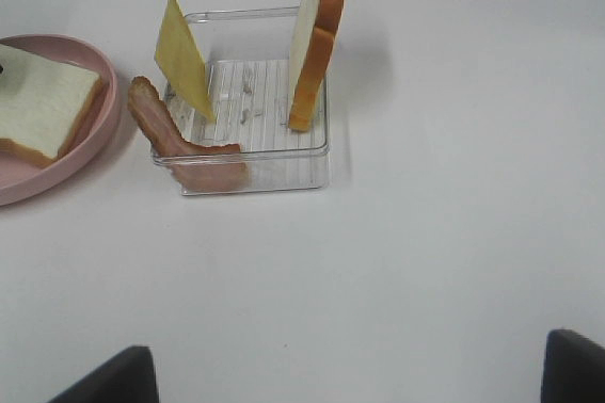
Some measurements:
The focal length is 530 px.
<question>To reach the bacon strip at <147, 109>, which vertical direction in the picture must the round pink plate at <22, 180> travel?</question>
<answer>Up</answer>
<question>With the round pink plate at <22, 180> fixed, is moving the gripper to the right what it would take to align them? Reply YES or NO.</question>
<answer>NO</answer>
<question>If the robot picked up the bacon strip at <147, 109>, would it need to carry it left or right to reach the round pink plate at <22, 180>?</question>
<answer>Left</answer>
